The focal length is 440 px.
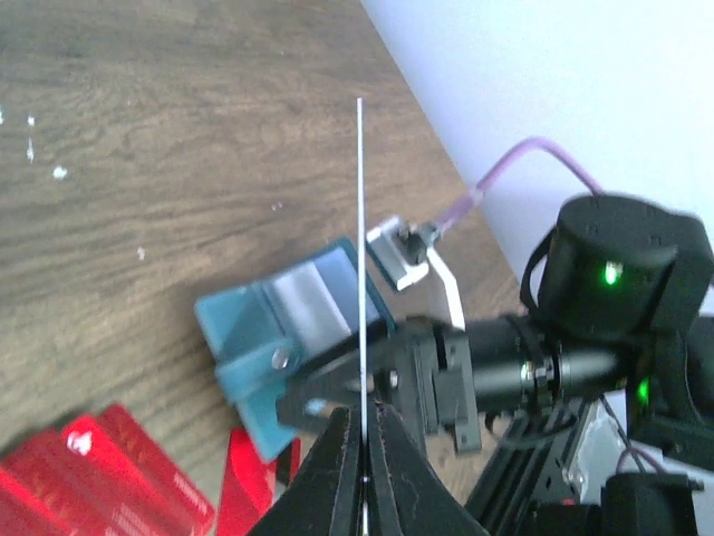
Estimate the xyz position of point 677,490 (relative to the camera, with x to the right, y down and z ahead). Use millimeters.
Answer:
(249, 172, 340)

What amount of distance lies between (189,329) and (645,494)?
0.37 m

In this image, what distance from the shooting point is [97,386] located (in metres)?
0.24

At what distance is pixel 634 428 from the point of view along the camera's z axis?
0.23 meters

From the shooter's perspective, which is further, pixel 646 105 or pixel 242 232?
pixel 646 105

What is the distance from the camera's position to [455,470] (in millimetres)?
397

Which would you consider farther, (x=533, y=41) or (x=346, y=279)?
(x=533, y=41)

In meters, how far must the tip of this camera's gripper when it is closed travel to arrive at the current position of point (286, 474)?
0.22

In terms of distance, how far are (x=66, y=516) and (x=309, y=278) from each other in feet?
0.63

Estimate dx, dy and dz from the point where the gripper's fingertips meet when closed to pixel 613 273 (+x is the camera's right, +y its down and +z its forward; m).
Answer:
(0.116, -0.034, 0.106)

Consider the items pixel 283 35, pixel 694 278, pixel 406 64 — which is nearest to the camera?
pixel 694 278

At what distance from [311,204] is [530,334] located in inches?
8.99

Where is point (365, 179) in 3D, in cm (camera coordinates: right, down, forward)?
(0.4, -9.9, 46.9)

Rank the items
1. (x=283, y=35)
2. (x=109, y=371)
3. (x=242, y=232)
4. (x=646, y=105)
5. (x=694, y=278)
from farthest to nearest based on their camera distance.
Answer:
(x=646, y=105), (x=283, y=35), (x=242, y=232), (x=109, y=371), (x=694, y=278)

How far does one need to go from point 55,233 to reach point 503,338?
0.872 ft

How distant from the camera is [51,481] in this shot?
20.1 centimetres

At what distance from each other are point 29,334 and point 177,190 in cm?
13.4

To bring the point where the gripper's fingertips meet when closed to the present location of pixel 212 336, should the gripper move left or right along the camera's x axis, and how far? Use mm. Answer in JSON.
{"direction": "left", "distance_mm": 91}

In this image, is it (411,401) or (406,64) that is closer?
(411,401)

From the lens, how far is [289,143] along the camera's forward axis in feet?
1.35

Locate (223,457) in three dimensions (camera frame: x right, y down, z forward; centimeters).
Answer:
(-8.5, 11.4, 26.7)

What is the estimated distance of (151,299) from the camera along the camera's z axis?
27.3 cm

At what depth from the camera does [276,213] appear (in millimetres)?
368

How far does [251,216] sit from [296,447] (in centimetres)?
17.8

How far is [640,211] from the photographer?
21.9 centimetres

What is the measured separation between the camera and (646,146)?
0.53m

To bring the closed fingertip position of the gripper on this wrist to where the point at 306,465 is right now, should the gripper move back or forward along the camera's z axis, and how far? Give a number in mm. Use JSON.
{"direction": "back", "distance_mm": 29}
